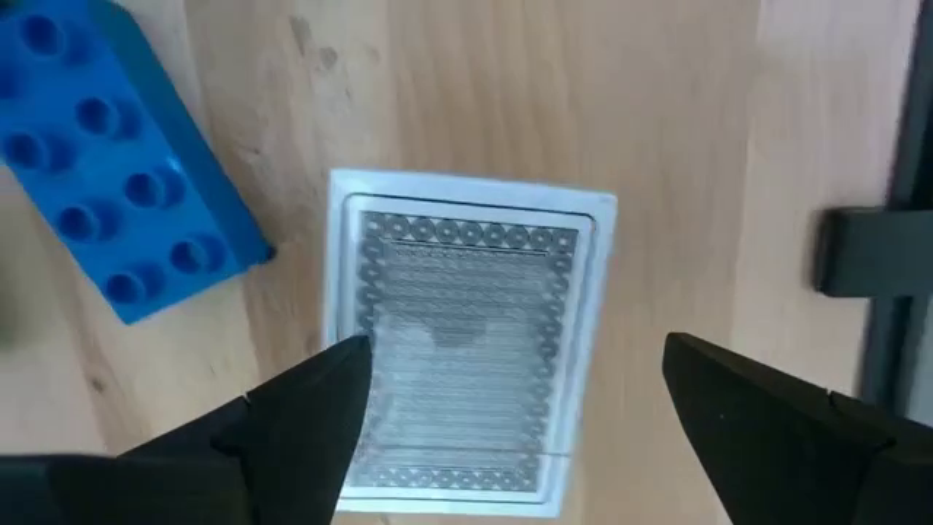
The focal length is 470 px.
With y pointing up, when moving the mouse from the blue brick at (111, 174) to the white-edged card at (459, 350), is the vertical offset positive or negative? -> Negative.
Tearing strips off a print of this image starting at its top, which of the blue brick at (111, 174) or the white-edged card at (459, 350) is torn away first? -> The blue brick.
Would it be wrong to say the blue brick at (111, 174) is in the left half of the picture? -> No.
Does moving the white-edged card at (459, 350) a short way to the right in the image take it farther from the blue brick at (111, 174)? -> Yes.
